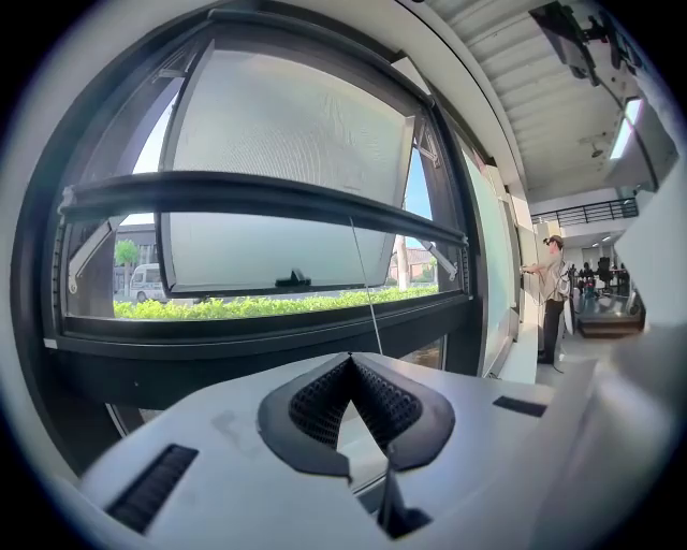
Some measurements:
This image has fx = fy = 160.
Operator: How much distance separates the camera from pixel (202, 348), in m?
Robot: Somewhere near 0.116 m.
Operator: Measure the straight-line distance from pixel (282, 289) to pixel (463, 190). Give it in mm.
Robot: 663 mm or so.
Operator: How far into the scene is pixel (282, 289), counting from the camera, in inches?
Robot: It's 19.8 in away.
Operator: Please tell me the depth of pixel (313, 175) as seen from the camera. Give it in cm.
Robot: Its depth is about 45.5 cm.
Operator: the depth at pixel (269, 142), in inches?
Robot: Approximately 14.2 in.
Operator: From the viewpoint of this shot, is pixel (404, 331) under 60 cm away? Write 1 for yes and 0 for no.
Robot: 1
